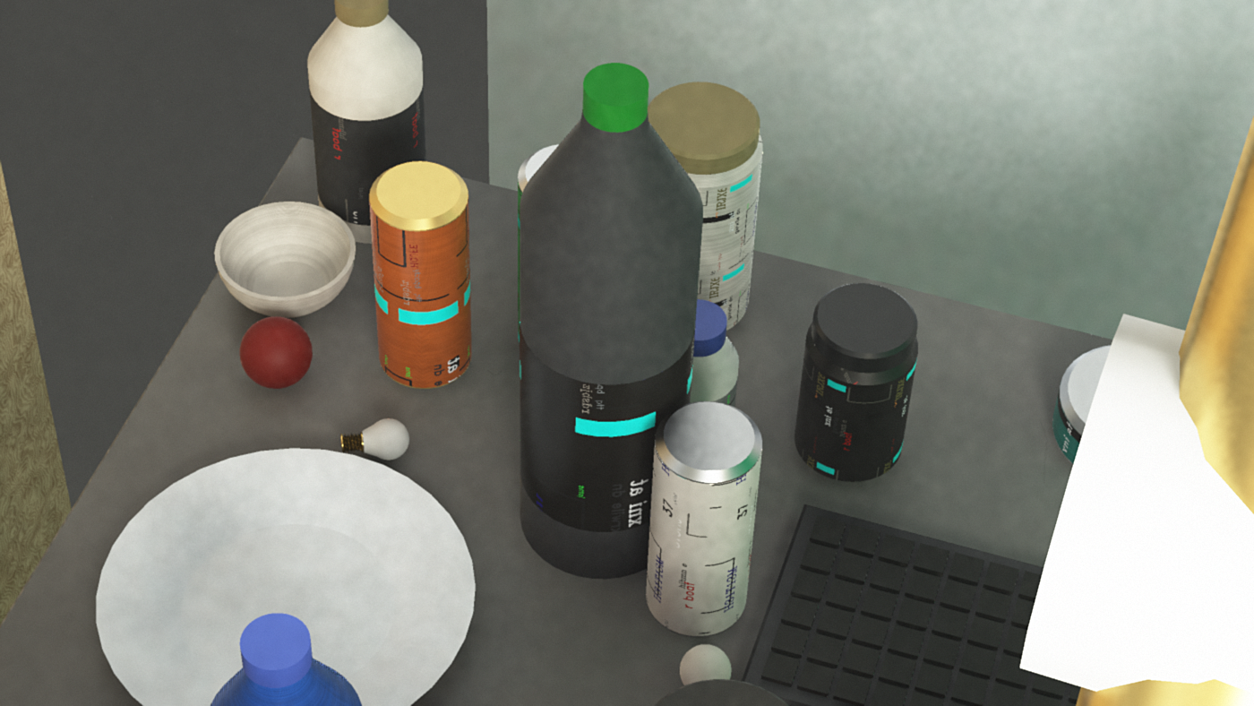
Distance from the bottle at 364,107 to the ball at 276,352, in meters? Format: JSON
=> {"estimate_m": 0.15}
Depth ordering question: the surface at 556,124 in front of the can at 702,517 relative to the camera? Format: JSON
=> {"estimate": false}
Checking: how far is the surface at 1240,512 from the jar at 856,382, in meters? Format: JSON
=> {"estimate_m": 0.75}
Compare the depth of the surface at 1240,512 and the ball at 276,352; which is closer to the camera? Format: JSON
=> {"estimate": "surface at 1240,512"}
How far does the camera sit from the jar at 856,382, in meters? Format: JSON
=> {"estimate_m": 1.35}
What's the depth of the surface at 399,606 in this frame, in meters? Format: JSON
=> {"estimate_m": 1.34}
